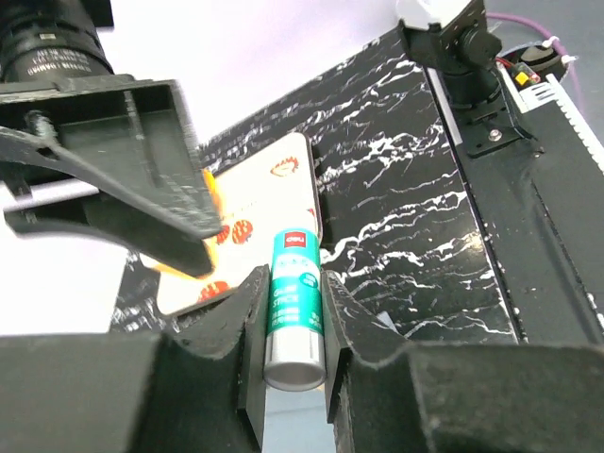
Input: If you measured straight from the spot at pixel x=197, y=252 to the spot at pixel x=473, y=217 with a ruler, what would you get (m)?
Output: around 0.326 metres
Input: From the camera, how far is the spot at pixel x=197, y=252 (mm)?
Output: around 224 millimetres
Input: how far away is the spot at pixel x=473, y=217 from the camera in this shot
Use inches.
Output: around 16.6 inches
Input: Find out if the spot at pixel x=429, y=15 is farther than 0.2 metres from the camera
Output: yes
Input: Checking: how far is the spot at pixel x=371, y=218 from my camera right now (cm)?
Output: around 49.9 centimetres
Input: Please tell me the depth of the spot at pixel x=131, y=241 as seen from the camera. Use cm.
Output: around 21.6 centimetres
